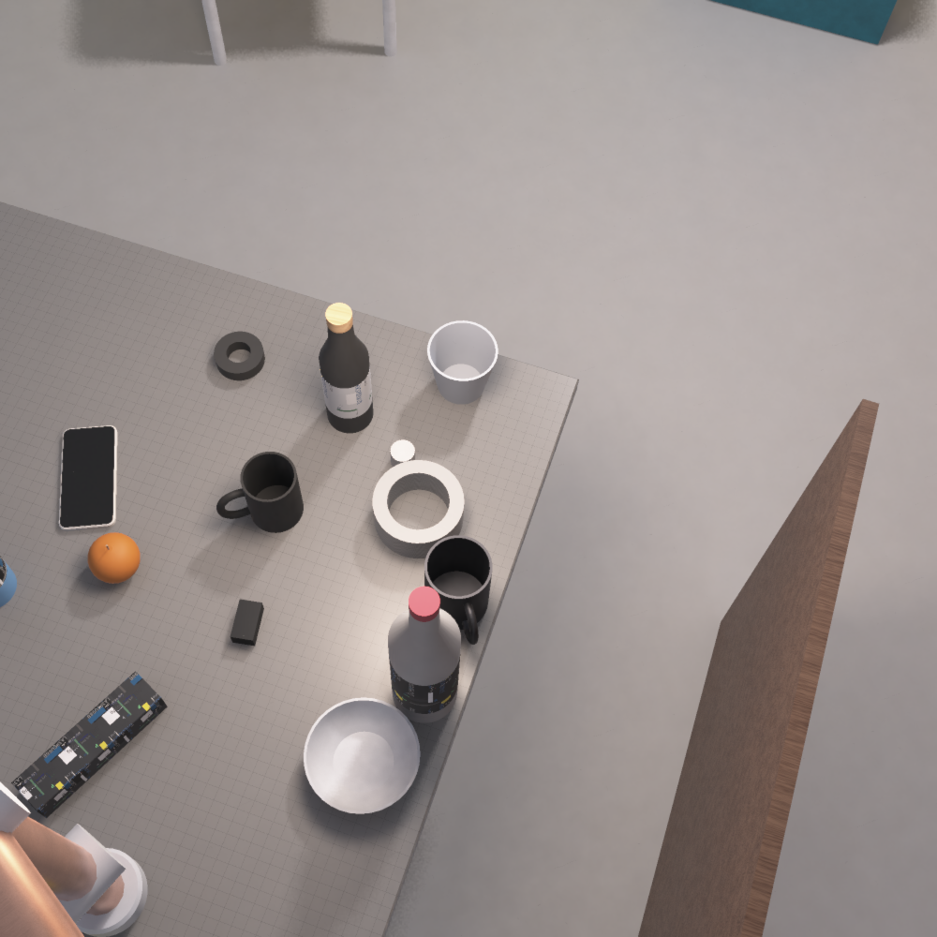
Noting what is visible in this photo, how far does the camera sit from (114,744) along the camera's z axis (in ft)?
4.51

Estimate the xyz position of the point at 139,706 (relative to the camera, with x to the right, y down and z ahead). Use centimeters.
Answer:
(-36.9, 26.6, 138.4)

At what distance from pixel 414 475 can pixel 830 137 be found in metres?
1.64

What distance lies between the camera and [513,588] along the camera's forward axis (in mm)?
2218

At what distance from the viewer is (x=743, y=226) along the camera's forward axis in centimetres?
259.5

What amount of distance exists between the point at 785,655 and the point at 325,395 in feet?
2.09

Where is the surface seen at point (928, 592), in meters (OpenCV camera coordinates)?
(0.833, 0.225, 2.239)

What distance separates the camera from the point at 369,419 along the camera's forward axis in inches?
62.48

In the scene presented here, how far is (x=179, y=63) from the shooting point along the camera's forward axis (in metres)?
2.75

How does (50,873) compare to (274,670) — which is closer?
(50,873)

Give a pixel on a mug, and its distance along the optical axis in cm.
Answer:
(460, 576), 150.2 cm

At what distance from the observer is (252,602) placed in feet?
4.79

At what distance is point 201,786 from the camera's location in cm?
138.5

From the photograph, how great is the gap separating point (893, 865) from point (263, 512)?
1244 mm

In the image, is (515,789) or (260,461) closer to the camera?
(260,461)

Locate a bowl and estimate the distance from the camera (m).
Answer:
(362, 755), 1.401 m

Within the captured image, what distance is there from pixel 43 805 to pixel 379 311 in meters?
1.36

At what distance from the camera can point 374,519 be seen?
4.971ft

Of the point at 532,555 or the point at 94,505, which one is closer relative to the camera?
the point at 94,505
